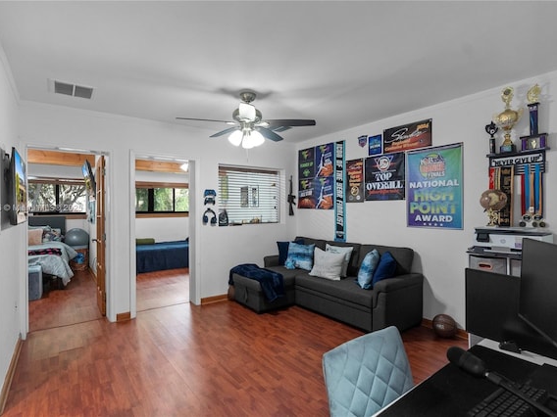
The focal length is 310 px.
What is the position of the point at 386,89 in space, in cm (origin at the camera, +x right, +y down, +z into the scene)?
(106, -116, 308)

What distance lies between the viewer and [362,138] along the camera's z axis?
438 centimetres

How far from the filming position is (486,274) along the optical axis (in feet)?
5.22

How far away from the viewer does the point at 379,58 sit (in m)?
2.46

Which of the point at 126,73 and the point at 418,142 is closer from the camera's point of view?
the point at 126,73

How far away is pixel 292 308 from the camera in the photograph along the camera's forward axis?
13.8 ft

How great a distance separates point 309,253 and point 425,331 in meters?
1.75

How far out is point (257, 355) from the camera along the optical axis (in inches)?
114

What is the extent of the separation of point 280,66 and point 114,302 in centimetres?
330

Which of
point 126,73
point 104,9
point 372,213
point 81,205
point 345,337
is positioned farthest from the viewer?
point 81,205

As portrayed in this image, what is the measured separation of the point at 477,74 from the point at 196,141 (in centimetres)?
336

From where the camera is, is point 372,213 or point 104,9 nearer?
point 104,9

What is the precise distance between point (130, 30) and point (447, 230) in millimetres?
3503

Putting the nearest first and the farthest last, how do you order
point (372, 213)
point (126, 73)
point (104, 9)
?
point (104, 9) < point (126, 73) < point (372, 213)

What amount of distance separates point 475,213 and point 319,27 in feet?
8.19

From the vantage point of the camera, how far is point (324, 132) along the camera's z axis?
15.7ft

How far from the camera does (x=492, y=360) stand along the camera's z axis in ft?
4.48

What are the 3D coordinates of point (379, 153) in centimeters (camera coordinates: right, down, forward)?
(133, -74, 418)

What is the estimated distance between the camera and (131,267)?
390 centimetres

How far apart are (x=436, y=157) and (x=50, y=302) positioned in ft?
18.4

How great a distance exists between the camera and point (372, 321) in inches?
132

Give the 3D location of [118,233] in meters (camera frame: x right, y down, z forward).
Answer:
(-1.98, 0.31, 3.80)
